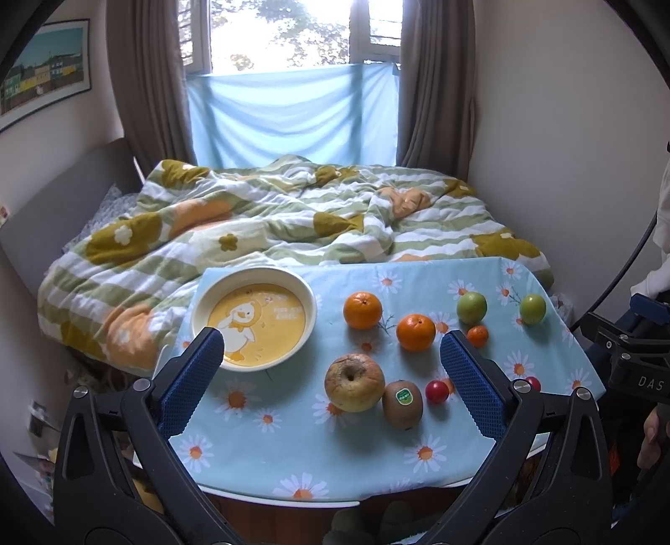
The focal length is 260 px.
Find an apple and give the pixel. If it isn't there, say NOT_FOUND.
column 354, row 382
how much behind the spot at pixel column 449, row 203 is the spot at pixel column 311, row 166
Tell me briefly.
Just about 27 cm.
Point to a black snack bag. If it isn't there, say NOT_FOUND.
NOT_FOUND
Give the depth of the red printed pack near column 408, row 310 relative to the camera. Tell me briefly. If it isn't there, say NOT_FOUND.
NOT_FOUND
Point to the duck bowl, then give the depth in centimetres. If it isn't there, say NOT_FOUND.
column 252, row 319, 39 cm
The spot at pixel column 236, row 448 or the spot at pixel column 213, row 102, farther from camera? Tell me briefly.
It would be the spot at pixel column 213, row 102.
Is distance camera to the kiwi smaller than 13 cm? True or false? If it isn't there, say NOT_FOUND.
false
